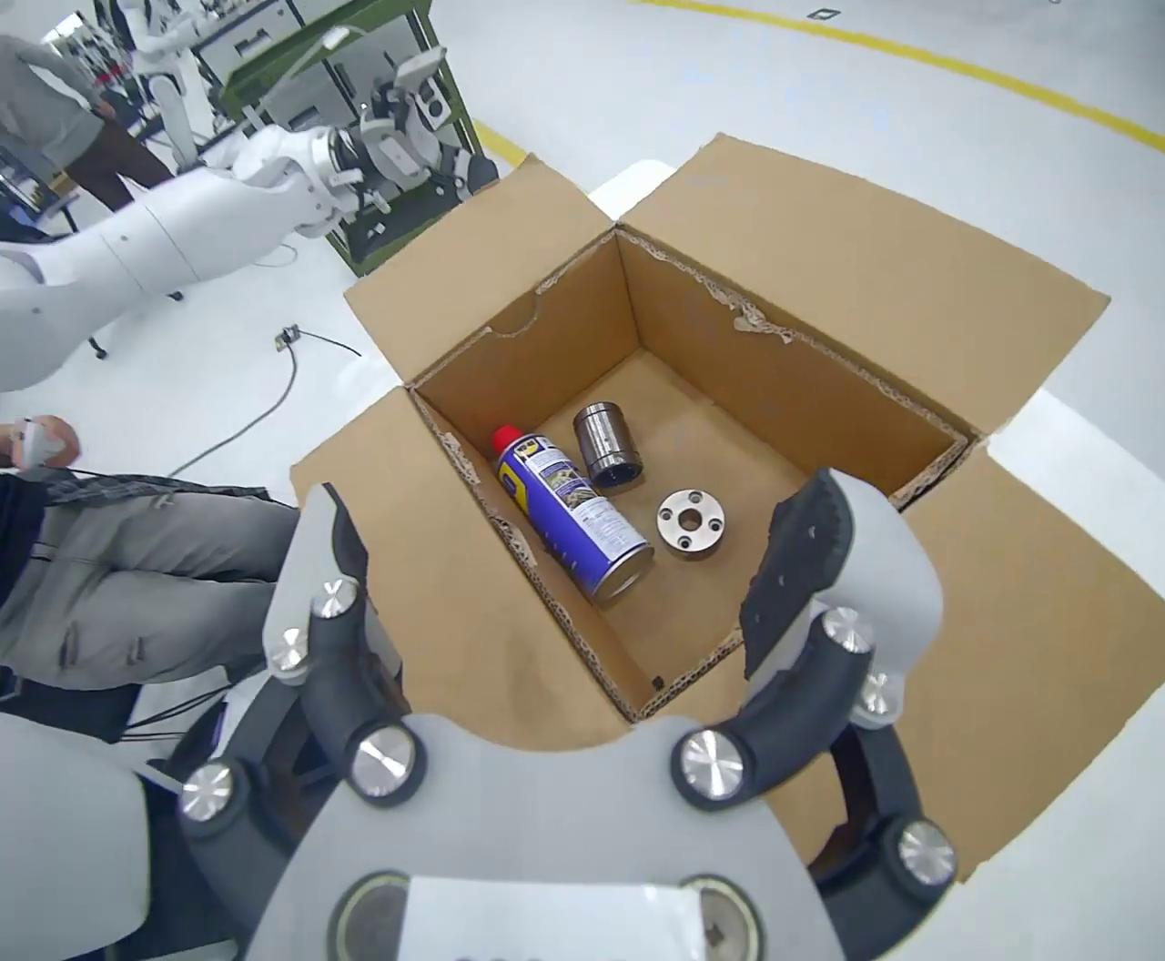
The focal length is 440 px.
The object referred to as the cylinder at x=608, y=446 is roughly 92 mm long.
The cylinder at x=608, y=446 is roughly 52 mm across.
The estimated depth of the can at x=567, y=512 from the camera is 368 mm.
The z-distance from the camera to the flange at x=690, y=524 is 398 mm.
